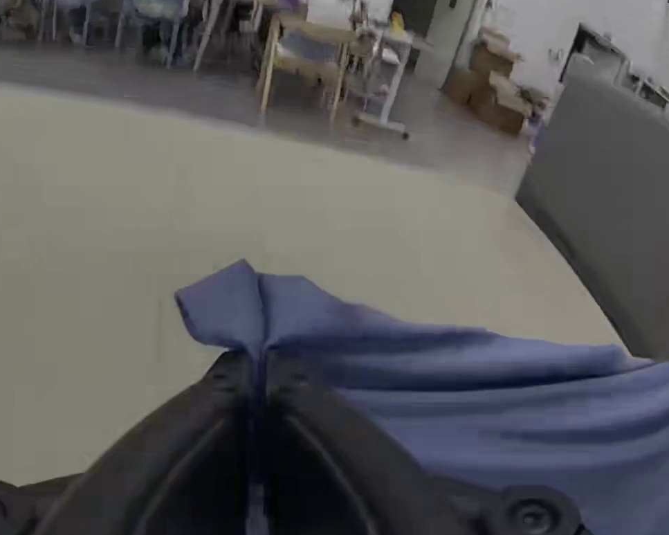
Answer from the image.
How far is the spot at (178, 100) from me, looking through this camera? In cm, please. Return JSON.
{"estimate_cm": 230.7}

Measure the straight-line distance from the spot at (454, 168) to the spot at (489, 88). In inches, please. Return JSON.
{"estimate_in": 112.9}

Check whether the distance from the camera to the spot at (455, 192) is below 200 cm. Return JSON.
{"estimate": true}

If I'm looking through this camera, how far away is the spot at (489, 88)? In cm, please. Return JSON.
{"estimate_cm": 492.2}

